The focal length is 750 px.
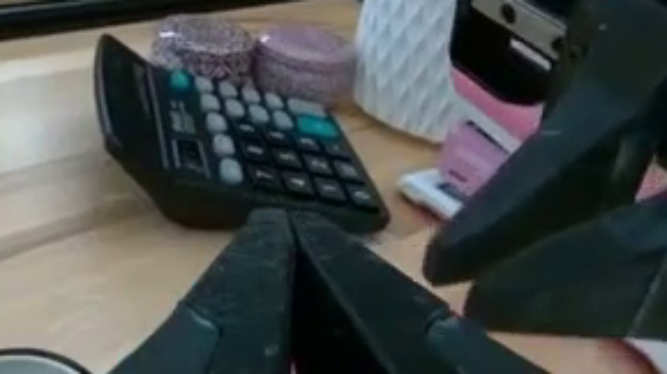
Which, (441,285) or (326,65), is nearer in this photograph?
(441,285)

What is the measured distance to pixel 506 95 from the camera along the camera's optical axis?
0.787 ft

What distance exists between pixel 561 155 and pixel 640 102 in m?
0.02

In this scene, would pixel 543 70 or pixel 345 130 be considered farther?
pixel 345 130

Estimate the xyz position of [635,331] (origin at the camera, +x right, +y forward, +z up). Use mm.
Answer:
(58, 162, -28)

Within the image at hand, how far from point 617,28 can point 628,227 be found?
0.166 ft

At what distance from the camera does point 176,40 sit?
418 millimetres

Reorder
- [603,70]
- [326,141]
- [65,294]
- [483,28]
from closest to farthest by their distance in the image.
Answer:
1. [603,70]
2. [483,28]
3. [65,294]
4. [326,141]

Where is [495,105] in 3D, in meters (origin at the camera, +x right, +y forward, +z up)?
(0.073, 0.366, 0.039)

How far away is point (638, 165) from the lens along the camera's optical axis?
0.594 ft

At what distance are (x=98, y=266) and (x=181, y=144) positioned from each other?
72 mm

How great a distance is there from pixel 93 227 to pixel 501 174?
8.27 inches

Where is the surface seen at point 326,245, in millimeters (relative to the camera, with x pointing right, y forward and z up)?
(-1, 92, -7)

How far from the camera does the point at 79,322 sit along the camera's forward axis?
0.888 feet

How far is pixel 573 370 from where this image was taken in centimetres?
32.5

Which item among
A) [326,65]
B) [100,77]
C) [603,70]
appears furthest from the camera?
[326,65]

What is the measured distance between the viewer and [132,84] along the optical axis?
1.197ft

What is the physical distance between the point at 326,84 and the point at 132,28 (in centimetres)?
16.1

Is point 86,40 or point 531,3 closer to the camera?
point 531,3

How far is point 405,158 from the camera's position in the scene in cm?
43.8

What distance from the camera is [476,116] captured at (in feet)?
1.24

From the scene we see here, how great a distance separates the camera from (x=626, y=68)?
17.2 centimetres

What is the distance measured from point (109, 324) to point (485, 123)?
0.657 ft
